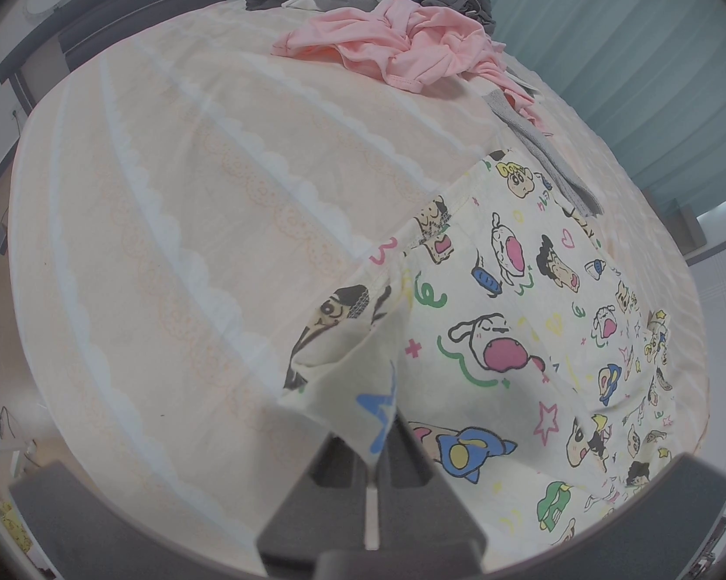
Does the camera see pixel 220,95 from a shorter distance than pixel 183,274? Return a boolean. false
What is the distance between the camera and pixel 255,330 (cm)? approximately 10.1 cm
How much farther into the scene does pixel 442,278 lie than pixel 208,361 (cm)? approximately 3.0 cm
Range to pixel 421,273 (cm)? approximately 11.9 cm
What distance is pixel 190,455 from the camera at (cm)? approximately 7.6 cm
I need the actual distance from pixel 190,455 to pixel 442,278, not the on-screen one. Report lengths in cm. approximately 15.9 cm
